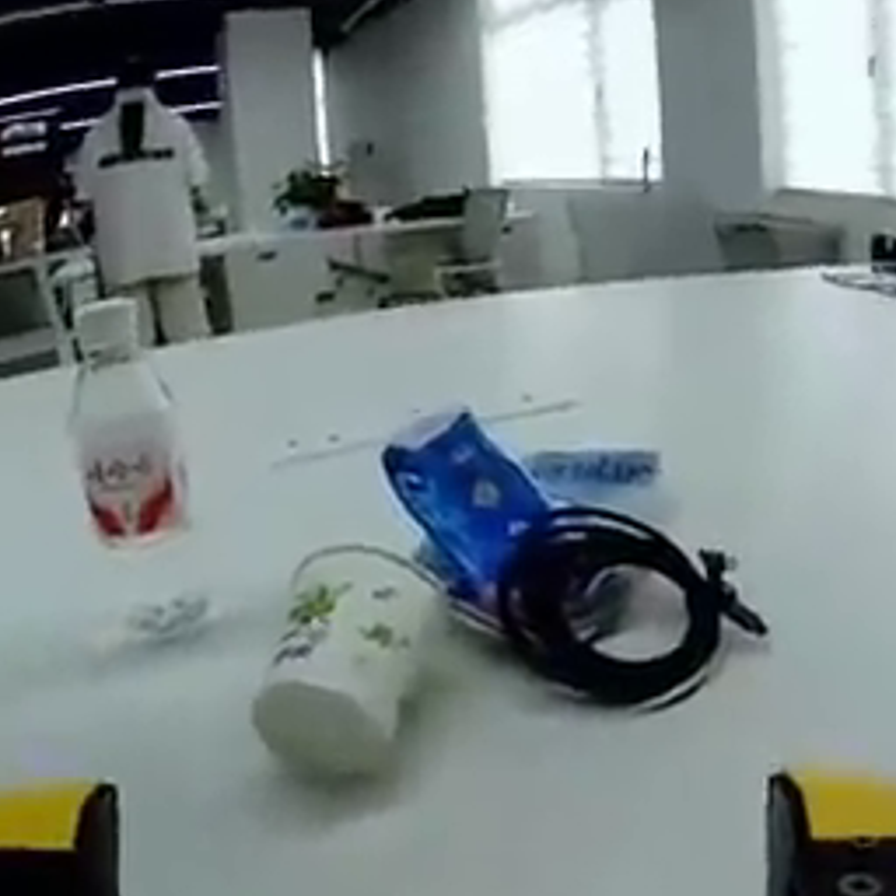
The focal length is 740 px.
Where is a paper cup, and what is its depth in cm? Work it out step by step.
Location: (362, 607)
Edges: (280, 641), (412, 685)
Size in the image = √((412 − 280)² + (685 − 641)²) = 139 px
Actual size ≈ 5.3 cm
Depth = focal length × actual size ÷ size in the image = 740 × 5.3 ÷ 139 = 28.2 cm
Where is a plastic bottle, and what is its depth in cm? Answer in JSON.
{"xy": [120, 407], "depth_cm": 32.5}
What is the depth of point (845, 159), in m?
2.380
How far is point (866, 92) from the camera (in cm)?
218.9
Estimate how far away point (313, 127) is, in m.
5.648
